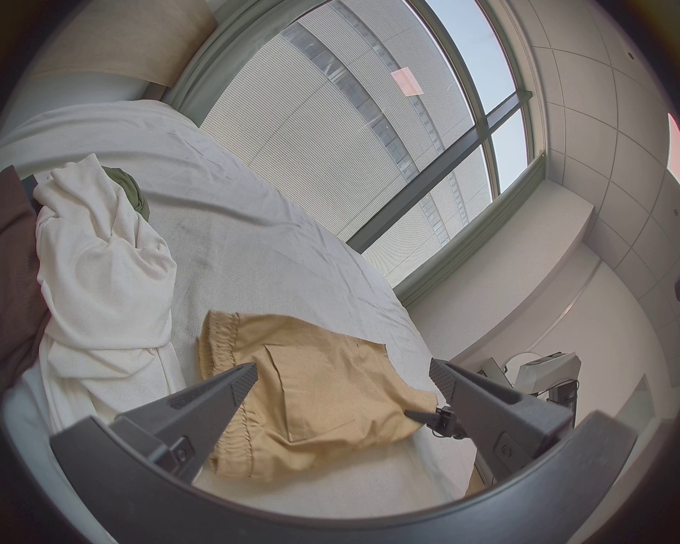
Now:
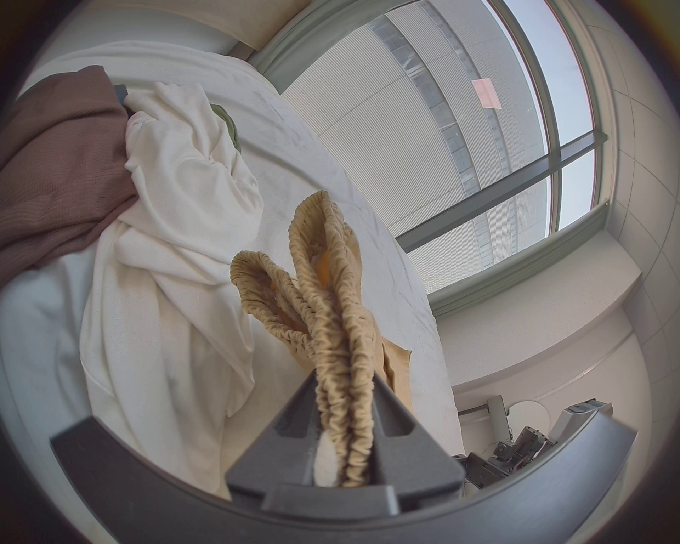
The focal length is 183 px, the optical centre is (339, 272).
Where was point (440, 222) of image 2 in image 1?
[388, 215]
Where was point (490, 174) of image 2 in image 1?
[426, 156]
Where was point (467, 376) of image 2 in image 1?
[456, 350]
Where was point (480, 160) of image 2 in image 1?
[412, 146]
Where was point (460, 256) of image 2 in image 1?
[415, 241]
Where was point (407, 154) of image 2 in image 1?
[339, 157]
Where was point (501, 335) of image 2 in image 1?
[476, 303]
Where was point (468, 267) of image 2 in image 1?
[426, 249]
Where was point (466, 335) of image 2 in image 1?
[443, 312]
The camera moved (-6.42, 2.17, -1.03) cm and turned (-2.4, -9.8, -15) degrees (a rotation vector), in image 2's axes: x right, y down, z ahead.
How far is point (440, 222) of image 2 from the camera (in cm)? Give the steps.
In image 1: (388, 215)
Lens distortion: too large to triangulate
Depth ≈ 128.7 cm
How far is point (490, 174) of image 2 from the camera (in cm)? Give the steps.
In image 1: (426, 156)
Lens distortion: too large to triangulate
Depth ≈ 104.2 cm
